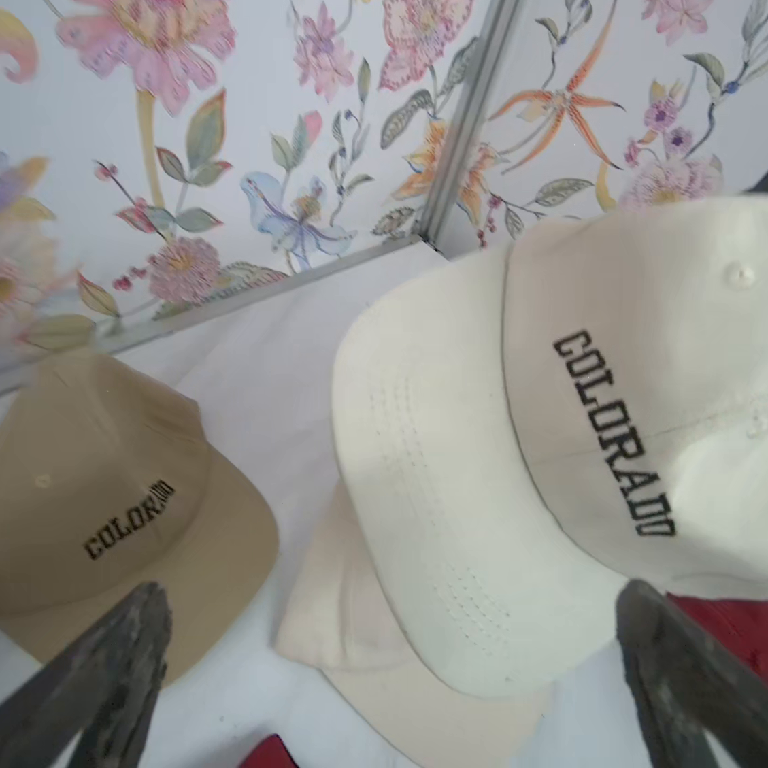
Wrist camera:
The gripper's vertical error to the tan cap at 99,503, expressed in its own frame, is 5.3 inches down.
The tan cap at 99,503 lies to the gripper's left.
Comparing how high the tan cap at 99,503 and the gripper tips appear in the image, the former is higher.
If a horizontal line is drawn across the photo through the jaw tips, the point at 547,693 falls below it.
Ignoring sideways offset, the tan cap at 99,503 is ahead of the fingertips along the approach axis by 6.6 inches.
